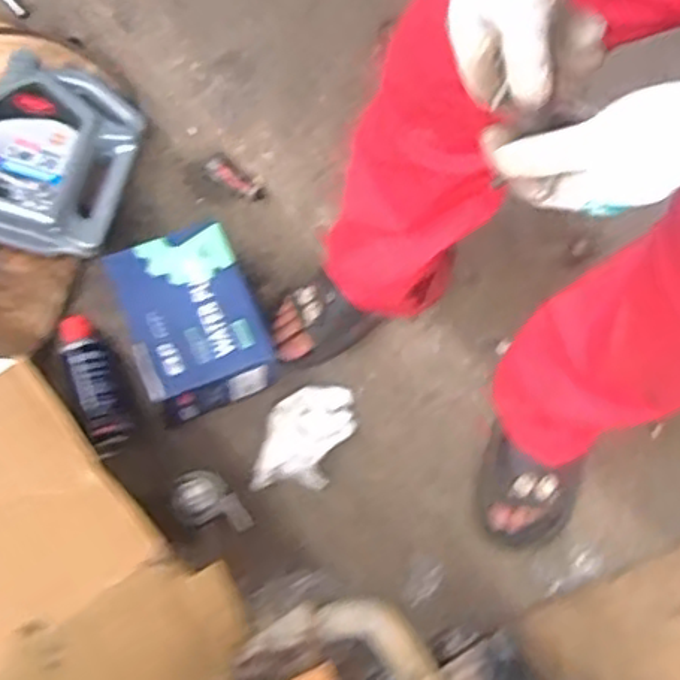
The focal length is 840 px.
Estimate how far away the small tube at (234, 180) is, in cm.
125.3
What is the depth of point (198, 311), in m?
1.041
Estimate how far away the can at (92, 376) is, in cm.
110.0
